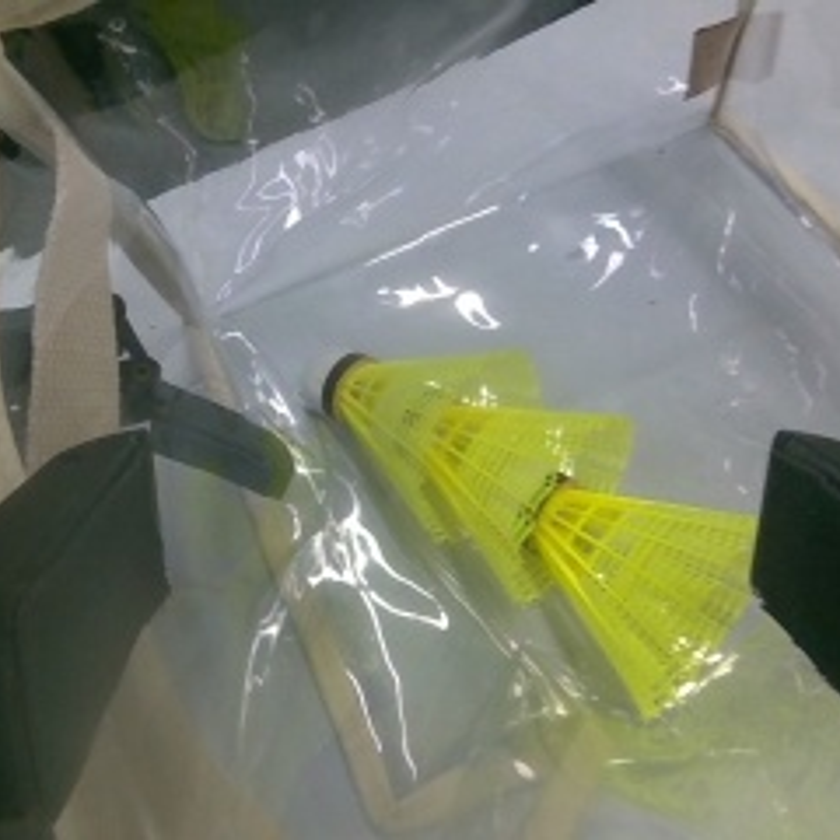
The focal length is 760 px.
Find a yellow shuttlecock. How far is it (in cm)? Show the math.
Position in the image: (642, 558)
Edge pixels: (621, 676), (649, 503)
Span in the image = sqrt((649 - 621)**2 + (676 - 503)**2) = 175 px
Physical span ~ 5.0 cm
Distance from the camera = focal length * physical span / span in the image = 760 * 5.0 / 175 = 21.7 cm
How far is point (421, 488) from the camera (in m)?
0.24
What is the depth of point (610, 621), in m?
0.22
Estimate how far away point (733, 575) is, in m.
0.20
